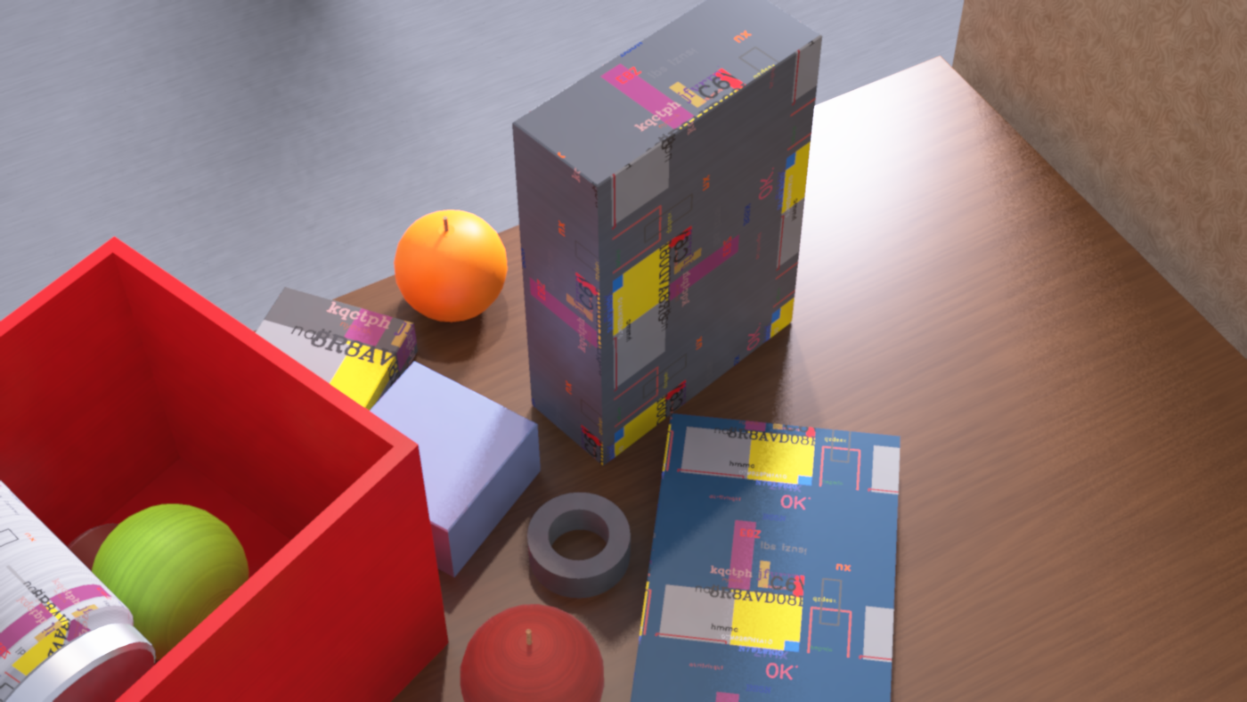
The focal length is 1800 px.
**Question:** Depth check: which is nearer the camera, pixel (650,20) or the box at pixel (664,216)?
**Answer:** the box at pixel (664,216)

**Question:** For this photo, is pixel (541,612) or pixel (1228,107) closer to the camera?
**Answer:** pixel (541,612)

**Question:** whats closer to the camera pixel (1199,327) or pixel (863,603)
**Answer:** pixel (863,603)

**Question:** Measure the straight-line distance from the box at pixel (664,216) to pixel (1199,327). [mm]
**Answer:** 364 mm

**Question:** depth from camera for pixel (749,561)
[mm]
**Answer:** 920 mm

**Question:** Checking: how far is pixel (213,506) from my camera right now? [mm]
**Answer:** 969 mm

